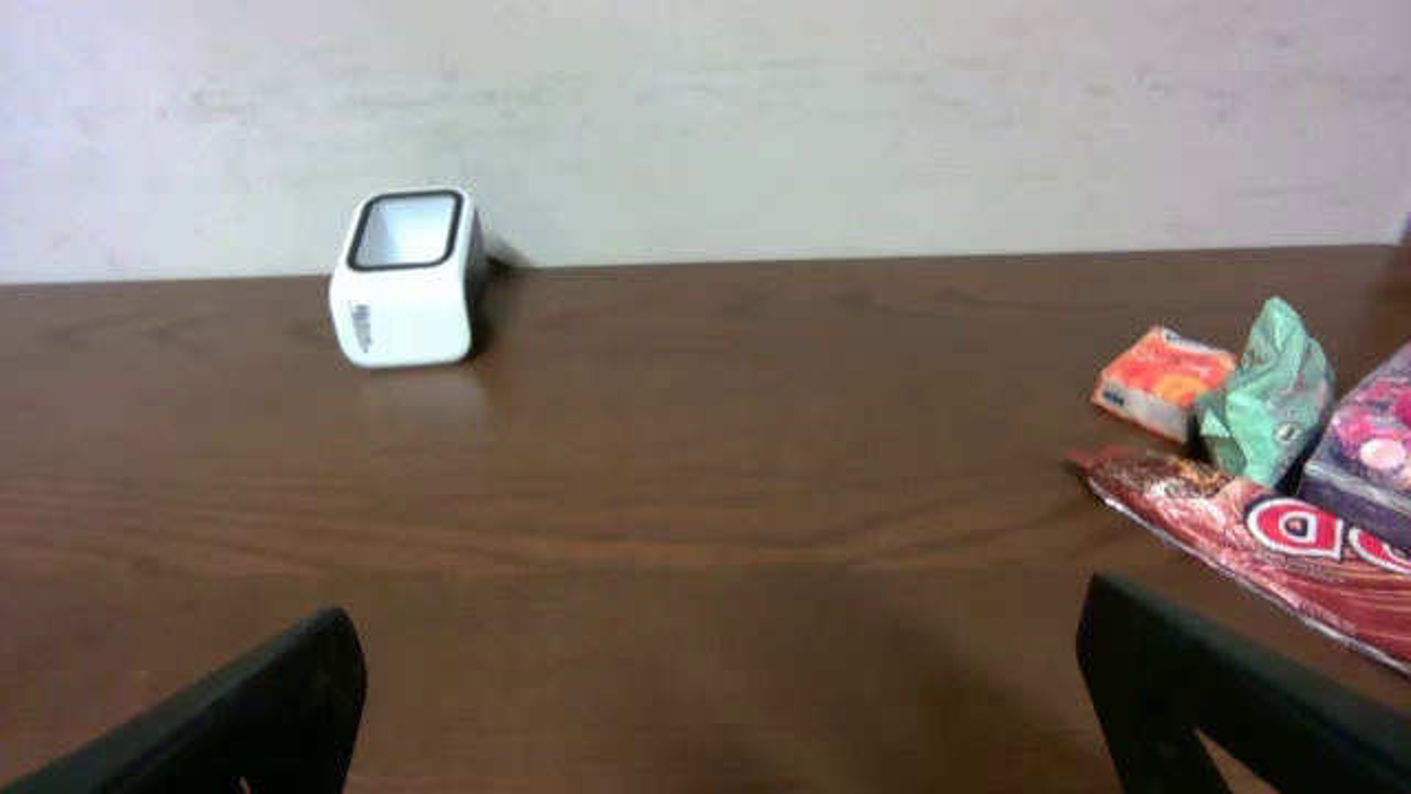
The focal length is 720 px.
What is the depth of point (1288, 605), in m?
0.289
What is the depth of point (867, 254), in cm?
59.3
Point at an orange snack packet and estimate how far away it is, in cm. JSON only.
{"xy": [1173, 367], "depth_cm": 39.1}
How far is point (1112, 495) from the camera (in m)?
0.343
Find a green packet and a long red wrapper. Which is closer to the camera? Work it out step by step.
Green packet: pixel (1262, 415), depth ≈ 33.0 cm
Long red wrapper: pixel (1330, 572), depth ≈ 28.2 cm
Depths: 28.2 < 33.0
Answer: long red wrapper
